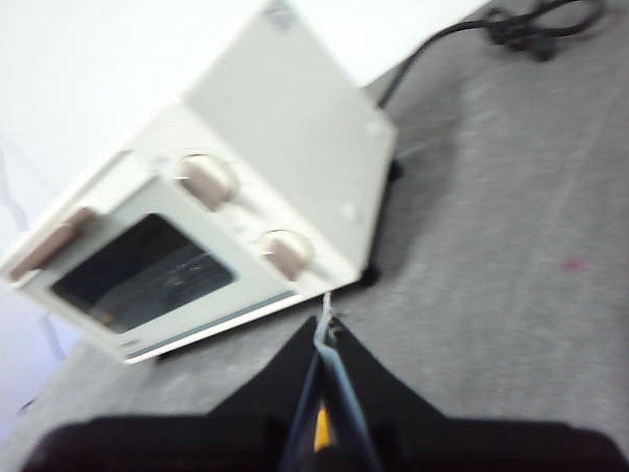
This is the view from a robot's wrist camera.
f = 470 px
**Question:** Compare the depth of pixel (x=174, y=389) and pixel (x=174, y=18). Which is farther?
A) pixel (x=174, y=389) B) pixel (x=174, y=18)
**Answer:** B

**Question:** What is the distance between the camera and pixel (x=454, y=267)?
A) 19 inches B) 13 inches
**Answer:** B

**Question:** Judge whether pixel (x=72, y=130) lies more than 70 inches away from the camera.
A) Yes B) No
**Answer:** B

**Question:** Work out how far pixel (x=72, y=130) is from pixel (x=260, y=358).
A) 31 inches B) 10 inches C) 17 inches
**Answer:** A

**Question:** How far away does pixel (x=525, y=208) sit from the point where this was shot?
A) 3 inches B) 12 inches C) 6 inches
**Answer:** B

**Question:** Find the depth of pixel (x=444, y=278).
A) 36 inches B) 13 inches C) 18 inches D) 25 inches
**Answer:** B

